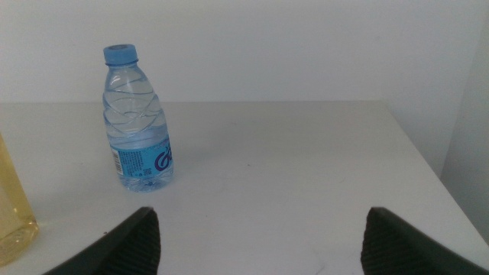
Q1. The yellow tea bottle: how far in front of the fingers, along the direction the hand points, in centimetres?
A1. 17.7

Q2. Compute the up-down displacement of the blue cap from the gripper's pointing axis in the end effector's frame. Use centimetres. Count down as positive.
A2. -3.0

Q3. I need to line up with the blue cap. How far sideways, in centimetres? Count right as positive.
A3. -13.0

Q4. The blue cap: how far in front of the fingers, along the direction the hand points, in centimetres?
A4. 24.6

